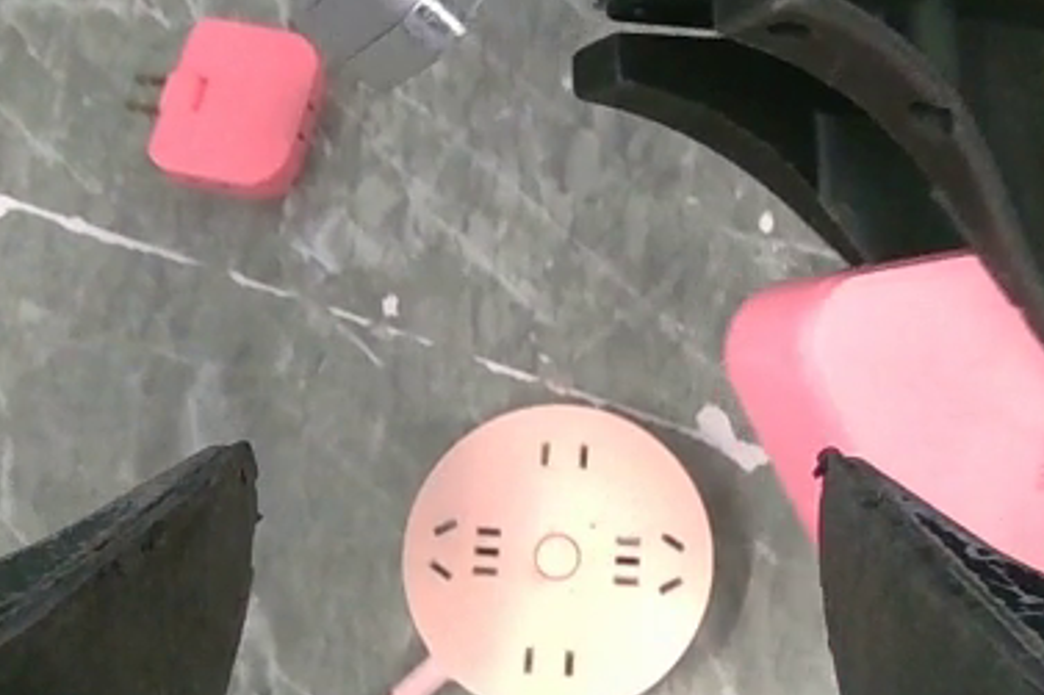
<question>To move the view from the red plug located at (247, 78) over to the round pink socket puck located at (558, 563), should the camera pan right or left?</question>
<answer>Right.</answer>
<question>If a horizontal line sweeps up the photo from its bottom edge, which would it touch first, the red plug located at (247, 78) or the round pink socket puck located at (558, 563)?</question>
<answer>The round pink socket puck.</answer>
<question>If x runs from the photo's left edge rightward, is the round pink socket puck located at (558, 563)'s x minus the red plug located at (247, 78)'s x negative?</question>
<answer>No.</answer>
